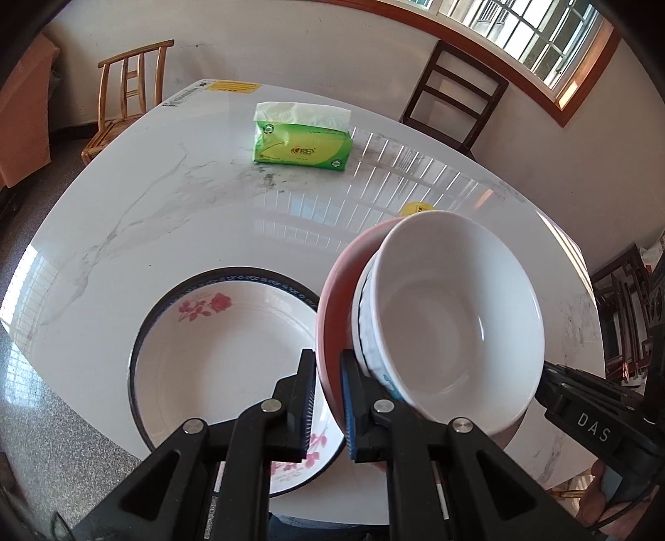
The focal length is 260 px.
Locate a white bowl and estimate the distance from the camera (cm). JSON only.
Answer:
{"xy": [452, 316], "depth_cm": 14.8}

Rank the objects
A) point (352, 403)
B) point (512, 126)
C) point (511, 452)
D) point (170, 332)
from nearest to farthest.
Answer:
point (352, 403), point (170, 332), point (511, 452), point (512, 126)

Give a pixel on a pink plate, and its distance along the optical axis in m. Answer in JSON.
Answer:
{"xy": [336, 300], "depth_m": 0.120}

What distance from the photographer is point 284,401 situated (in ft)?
0.262

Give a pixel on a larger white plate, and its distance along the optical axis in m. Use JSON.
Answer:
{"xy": [233, 357], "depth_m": 0.206}

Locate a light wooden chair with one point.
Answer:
[124, 87]

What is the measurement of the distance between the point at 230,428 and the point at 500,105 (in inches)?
51.11

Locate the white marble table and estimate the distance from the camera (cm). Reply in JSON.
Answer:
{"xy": [166, 217], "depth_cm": 25.6}

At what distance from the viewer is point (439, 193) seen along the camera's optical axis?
0.391 m

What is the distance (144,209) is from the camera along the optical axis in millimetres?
253

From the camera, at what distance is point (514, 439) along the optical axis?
22.9cm

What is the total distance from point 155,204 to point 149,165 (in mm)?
96

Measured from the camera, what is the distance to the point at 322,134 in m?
0.294

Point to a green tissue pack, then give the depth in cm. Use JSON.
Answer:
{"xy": [303, 145], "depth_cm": 29.6}

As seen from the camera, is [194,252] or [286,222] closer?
[194,252]

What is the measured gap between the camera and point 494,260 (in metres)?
0.131

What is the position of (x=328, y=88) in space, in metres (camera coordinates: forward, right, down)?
(0.847, 0.001, -0.849)

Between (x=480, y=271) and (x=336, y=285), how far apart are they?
93 mm

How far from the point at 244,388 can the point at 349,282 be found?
5.62 inches

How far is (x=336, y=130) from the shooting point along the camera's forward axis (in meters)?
0.296

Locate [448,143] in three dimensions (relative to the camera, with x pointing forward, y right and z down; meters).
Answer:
(0.863, 0.508, -0.609)

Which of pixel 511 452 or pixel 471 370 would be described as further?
pixel 511 452

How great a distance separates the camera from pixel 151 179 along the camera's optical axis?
0.275 metres
